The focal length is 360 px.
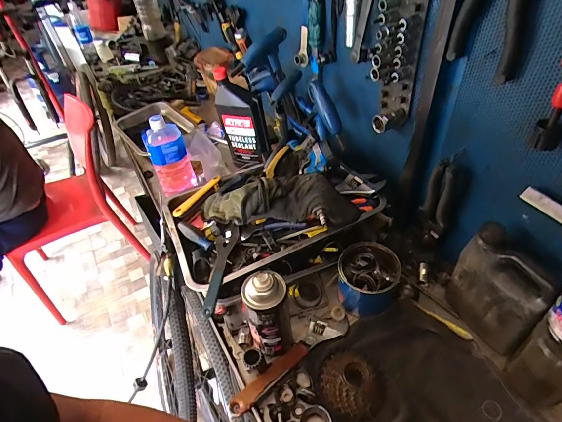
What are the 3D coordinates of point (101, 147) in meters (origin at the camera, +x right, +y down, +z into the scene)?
(-1.253, -0.446, 2.529)

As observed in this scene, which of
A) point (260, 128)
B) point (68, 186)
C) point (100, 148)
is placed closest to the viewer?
point (260, 128)

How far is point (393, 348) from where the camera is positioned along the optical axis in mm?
588

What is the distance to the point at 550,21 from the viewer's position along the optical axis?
1.251 ft

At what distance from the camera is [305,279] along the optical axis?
0.692m

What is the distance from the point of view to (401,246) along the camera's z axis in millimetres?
726

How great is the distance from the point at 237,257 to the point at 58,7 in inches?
75.70

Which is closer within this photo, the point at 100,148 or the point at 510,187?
the point at 510,187

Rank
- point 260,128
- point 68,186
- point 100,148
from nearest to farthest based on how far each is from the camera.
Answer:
point 260,128
point 68,186
point 100,148

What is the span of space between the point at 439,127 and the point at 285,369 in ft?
1.463

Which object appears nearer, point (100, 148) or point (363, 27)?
point (363, 27)

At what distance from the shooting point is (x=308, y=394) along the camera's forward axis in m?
0.536

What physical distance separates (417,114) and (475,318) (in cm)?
33.8

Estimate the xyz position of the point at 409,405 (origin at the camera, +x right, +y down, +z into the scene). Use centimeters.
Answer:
(18.8, 28.4, 53.0)

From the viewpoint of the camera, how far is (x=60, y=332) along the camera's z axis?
5.247 ft

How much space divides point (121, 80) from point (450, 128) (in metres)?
1.289

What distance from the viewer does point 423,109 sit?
56.5 cm

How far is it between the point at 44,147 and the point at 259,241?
7.792 feet

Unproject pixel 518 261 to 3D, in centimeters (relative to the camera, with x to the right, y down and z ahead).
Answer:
(31.2, 6.7, 47.6)

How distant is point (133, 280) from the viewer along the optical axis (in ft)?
6.059

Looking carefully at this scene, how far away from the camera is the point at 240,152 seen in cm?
93.0

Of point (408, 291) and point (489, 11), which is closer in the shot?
point (489, 11)

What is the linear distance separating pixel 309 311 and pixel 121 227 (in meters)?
1.289
